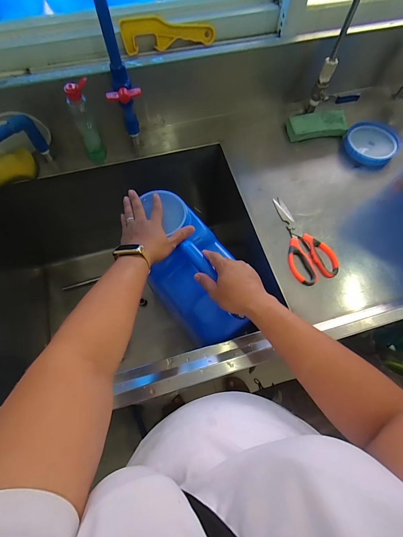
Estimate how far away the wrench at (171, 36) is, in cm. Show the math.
Edge pixels: (121, 39), (213, 26)
Real size across the view: about 19.4 cm
Size in the image = sqrt((213 - 121)^2 + (39 - 26)^2) = 93 px
Focal length: about 280 px
Distance = focal length * real size / size in the image = 280 * 19.4 / 93 = 58.4 cm
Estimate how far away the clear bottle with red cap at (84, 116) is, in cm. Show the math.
Edge pixels: (74, 82), (97, 164)
Real size across the view: about 18.3 cm
Size in the image = sqrt((97 - 74)^2 + (164 - 82)^2) = 85 px
Distance = focal length * real size / size in the image = 280 * 18.3 / 85 = 60.3 cm
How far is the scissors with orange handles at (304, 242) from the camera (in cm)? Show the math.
Edge pixels: (272, 203), (339, 266)
Real size across the view: about 19.0 cm
Size in the image = sqrt((339 - 272)^2 + (266 - 203)^2) = 92 px
Distance = focal length * real size / size in the image = 280 * 19.0 / 92 = 57.8 cm
